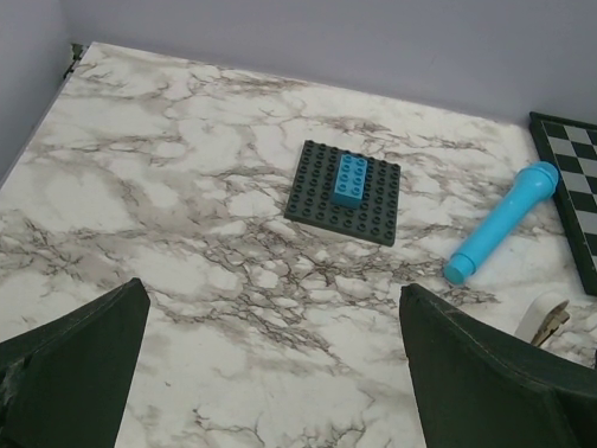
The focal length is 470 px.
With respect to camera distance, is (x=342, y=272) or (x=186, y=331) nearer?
(x=186, y=331)

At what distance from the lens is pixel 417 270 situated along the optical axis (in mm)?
514

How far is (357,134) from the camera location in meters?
0.639

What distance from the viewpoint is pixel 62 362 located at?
0.093 metres

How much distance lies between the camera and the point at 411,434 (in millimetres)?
403

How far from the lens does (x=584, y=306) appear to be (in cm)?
52.6

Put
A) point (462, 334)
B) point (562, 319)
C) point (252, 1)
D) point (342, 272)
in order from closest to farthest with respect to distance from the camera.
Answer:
1. point (462, 334)
2. point (562, 319)
3. point (342, 272)
4. point (252, 1)

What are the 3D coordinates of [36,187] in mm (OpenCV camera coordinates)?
(-282, -39, 491)

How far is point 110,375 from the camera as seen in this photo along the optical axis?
0.118m

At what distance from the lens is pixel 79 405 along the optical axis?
10.1 cm

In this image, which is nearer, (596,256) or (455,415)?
(455,415)

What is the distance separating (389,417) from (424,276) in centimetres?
16.4

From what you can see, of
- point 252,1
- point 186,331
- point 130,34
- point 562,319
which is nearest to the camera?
point 562,319

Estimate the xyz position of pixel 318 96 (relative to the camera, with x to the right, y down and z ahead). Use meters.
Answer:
(0.028, -0.184, 0.675)

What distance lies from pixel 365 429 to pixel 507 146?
476mm

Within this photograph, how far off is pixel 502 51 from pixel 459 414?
66.1 centimetres

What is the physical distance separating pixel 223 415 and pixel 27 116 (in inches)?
17.94

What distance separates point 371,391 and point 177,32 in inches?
21.30

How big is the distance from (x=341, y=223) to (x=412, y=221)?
0.311 feet

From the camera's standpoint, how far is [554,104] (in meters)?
0.703

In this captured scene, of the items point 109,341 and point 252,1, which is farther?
point 252,1

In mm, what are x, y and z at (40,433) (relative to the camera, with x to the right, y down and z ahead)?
(-49, 40, 85)

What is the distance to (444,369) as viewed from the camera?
0.107 m
